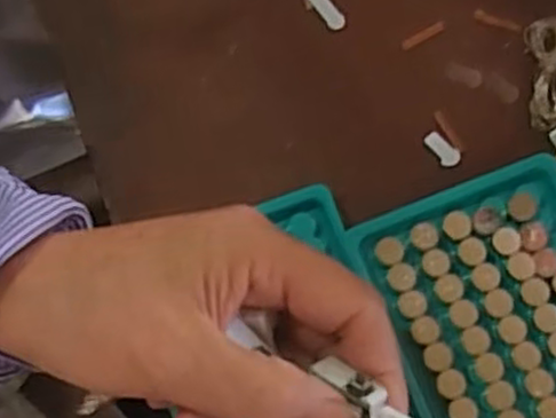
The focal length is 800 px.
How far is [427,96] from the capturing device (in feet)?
1.21

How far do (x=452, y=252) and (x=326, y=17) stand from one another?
12.9cm

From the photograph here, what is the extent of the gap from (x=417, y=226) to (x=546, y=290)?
0.186 feet

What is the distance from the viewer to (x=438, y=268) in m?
0.32

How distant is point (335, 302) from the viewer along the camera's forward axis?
0.828 ft

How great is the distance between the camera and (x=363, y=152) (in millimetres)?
364

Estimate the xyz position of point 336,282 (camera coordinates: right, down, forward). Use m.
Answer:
(0.019, 0.023, 0.252)

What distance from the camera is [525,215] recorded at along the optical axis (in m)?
0.33

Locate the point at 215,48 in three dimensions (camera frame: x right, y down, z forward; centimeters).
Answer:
(-2.8, -7.2, 37.2)

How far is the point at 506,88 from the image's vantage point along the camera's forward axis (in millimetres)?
372

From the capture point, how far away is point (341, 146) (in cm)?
36.5

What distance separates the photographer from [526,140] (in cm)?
36.3

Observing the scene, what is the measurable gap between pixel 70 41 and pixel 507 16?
200 millimetres

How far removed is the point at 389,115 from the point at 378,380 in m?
0.15

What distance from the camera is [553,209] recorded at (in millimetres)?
332

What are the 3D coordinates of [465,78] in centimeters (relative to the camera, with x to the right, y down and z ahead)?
(8.5, -5.8, 37.2)
